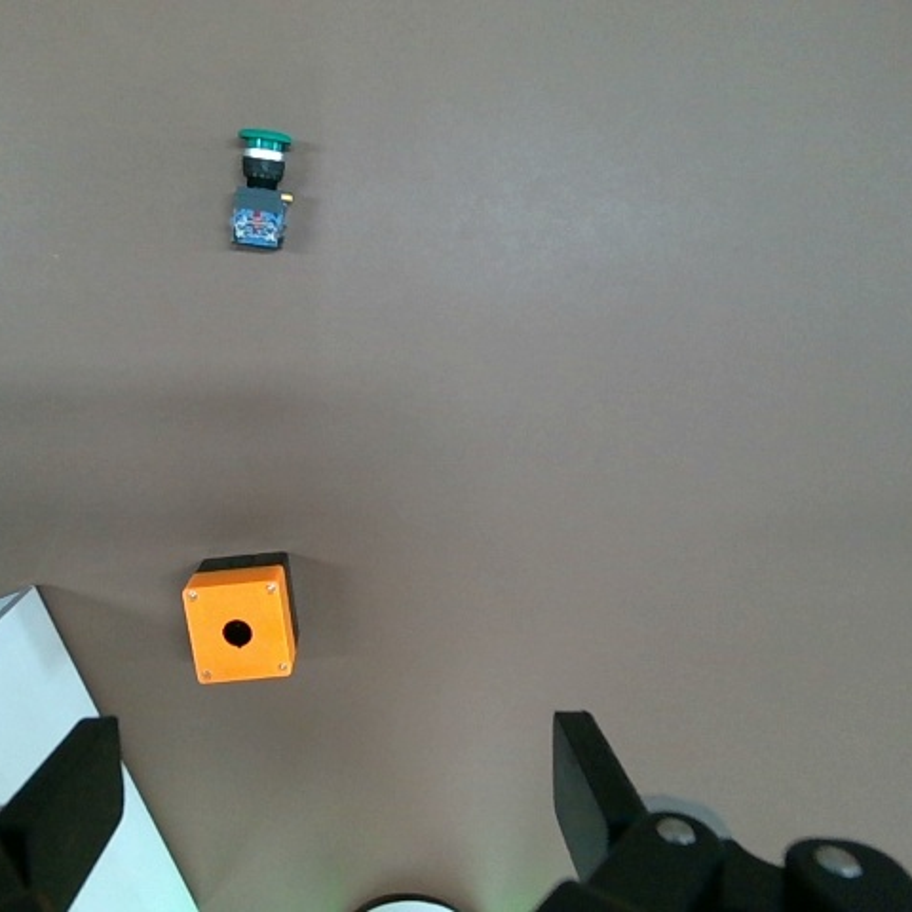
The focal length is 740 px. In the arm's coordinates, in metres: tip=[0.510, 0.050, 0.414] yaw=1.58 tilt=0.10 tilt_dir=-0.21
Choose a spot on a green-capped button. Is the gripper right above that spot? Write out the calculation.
Green-capped button: at (263, 187)
Spot straight below the gripper: (378, 420)
Offset right in the image ~ -0.079 m
Offset up in the image ~ 0.173 m
Image right, in the arm's axes = (cos(yaw), sin(yaw)) = (cos(1.58), sin(1.58)) = (-0.009, 1.000)
Image up, in the arm's axes = (-sin(yaw), cos(yaw)) = (-1.000, -0.009)
Move = offset right * image right + offset up * image up = -0.079 * (-0.009, 1.000) + 0.173 * (-1.000, -0.009) = (-0.172, -0.081) m
New position = tip + move = (0.510, 0.050) + (-0.172, -0.081) = (0.338, -0.031) m
Length of the move = sqrt((-0.172)**2 + (-0.081)**2) = 0.190 m
Lined up (within 0.02 m)? 0.190 >= 0.02, so no
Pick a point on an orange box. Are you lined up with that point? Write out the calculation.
Orange box: at (240, 624)
Spot straight below the gripper: (378, 420)
Offset right in the image ~ -0.106 m
Offset up in the image ~ -0.148 m
Image right, in the arm's axes = (cos(yaw), sin(yaw)) = (cos(1.58), sin(1.58)) = (-0.009, 1.000)
Image up, in the arm's axes = (-sin(yaw), cos(yaw)) = (-1.000, -0.009)
Move = offset right * image right + offset up * image up = -0.106 * (-0.009, 1.000) + (-0.148) * (-1.000, -0.009) = (0.149, -0.105) m
New position = tip + move = (0.510, 0.050) + (0.149, -0.105) = (0.659, -0.055) m
Length of the move = sqrt(0.149**2 + (-0.105)**2) = 0.182 m
Lined up (within 0.02 m)? 0.182 >= 0.02, so no
